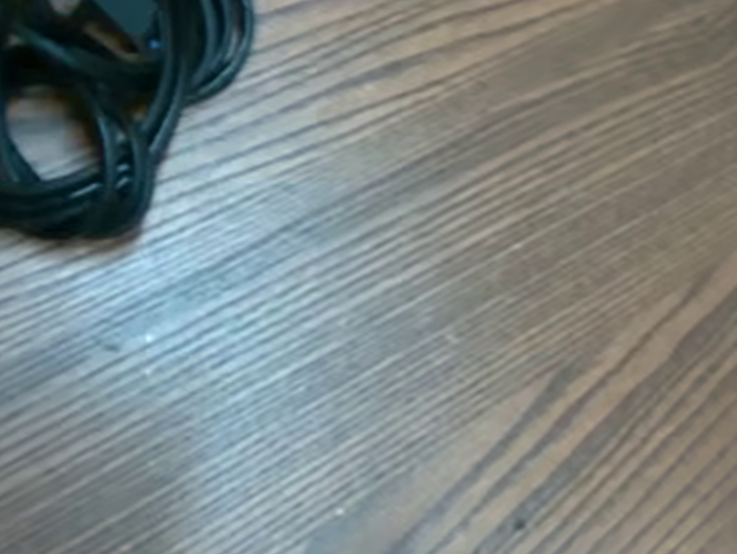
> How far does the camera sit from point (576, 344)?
31.1 centimeters.
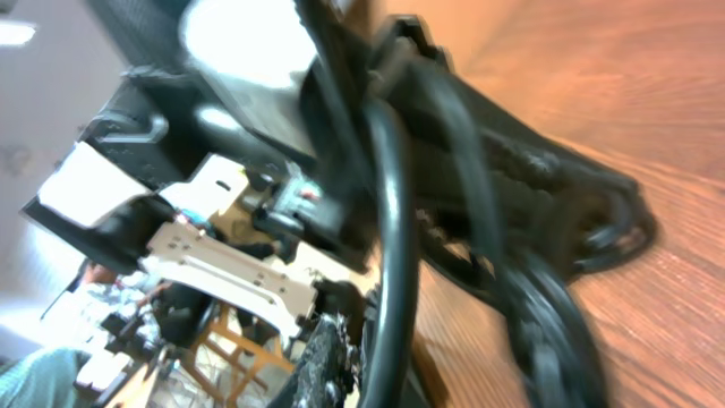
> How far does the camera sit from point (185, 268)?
41.0 centimeters.
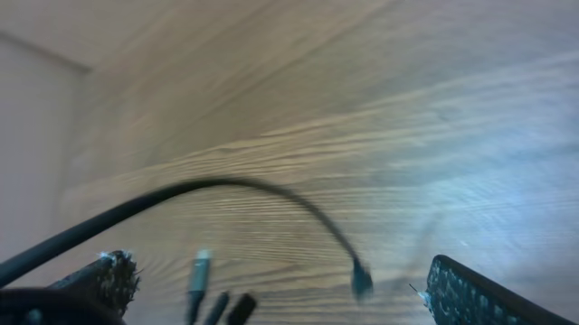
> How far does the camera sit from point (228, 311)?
36.4 centimeters.
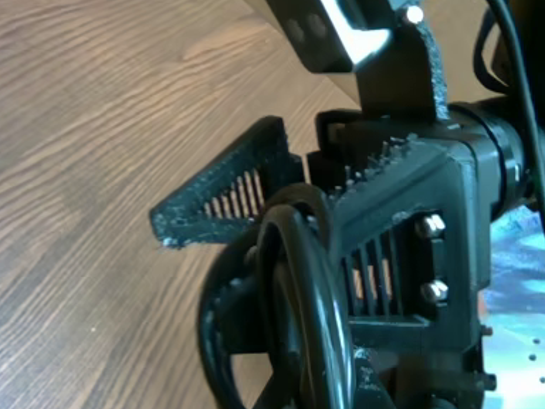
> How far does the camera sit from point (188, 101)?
59.3 centimeters.
